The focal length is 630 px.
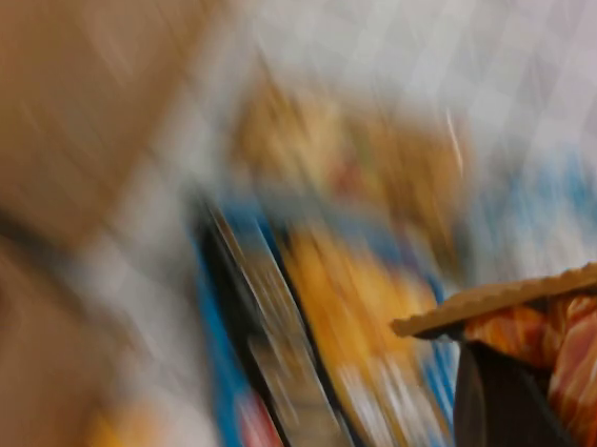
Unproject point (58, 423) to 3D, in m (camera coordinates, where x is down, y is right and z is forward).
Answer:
(0.087, -0.105, 0.279)

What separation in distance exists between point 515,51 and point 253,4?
172mm

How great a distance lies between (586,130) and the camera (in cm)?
39.3

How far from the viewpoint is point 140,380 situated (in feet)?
1.181

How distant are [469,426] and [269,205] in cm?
29.1

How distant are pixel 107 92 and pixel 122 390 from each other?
16.0 cm

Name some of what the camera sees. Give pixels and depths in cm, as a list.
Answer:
- orange packet [585, 348]: 10.2 cm

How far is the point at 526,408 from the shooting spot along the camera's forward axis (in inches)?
3.37

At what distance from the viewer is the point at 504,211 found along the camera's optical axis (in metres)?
0.383

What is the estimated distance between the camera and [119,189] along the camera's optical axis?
0.319m

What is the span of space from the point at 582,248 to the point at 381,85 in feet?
0.524

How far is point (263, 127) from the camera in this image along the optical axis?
16.28 inches

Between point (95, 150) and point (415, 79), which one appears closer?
point (95, 150)

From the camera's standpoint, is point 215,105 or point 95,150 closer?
point 95,150

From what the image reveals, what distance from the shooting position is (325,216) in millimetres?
380

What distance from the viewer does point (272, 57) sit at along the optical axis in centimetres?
42.7

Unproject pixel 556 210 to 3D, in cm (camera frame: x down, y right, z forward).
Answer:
(-0.7, 15.3, 37.9)
